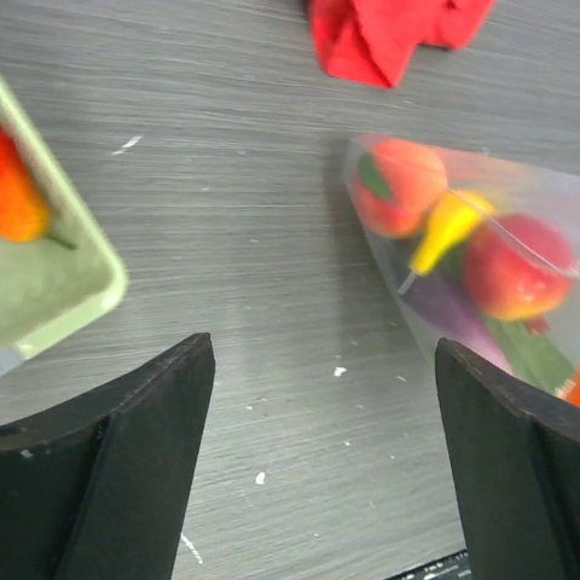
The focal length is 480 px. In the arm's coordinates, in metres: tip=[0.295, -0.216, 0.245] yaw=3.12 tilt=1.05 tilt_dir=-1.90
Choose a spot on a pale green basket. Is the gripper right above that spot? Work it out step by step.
Pale green basket: at (17, 299)
Where the gripper would land: (185, 337)
Offset right in the image ~ -0.108 m
Offset up in the image ~ 0.024 m
Image right, in the arm's axes = (cos(yaw), sin(yaw)) = (cos(3.12), sin(3.12)) = (-1.000, 0.022)
Image up, in the arm's axes = (-sin(yaw), cos(yaw)) = (-0.022, -1.000)
Move = offset right * image right + offset up * image up = -0.108 * (-1.000, 0.022) + 0.024 * (-0.022, -1.000) = (0.107, -0.026) m
Goal = tip + move = (0.295, -0.216) + (0.107, -0.026) = (0.402, -0.242) m
Length of the move = sqrt(0.107**2 + (-0.026)**2) = 0.110 m
Lined up (within 0.02 m)? 0.110 >= 0.02, so no
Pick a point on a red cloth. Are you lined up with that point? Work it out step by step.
Red cloth: at (366, 39)
Where the gripper would land: (185, 337)
Offset right in the image ~ 0.127 m
Offset up in the image ~ 0.245 m
Image right, in the arm's axes = (cos(yaw), sin(yaw)) = (cos(3.12), sin(3.12)) = (-1.000, 0.022)
Image up, in the arm's axes = (-sin(yaw), cos(yaw)) = (-0.022, -1.000)
Move = offset right * image right + offset up * image up = 0.127 * (-1.000, 0.022) + 0.245 * (-0.022, -1.000) = (-0.132, -0.242) m
Goal = tip + move = (0.295, -0.216) + (-0.132, -0.242) = (0.163, -0.458) m
Length of the move = sqrt((-0.132)**2 + (-0.242)**2) = 0.276 m
Lined up (within 0.02 m)? 0.276 >= 0.02, so no
